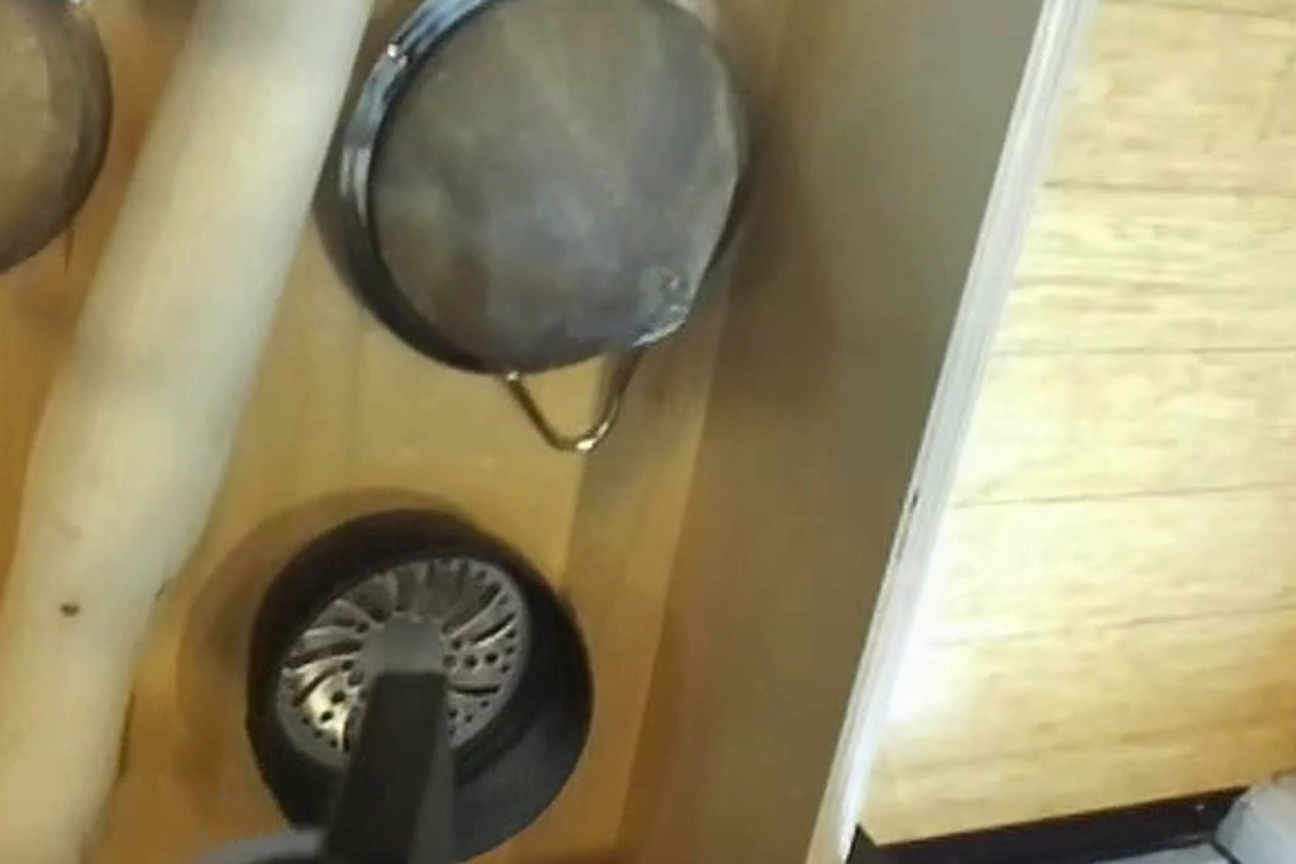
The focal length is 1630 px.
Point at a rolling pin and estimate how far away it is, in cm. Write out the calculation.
Pixel: (152, 386)
Endpoints: (101, 263), (270, 320)
Apparent span = sqrt((270 - 101)^2 + (320 - 263)^2) = 178 px
Physical span ≈ 3.3 cm
Distance from the camera = focal length * physical span / apparent span = 1630 * 3.3 / 178 = 30.2 cm
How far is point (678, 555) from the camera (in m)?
0.442
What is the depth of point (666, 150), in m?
0.346
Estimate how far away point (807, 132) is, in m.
0.372
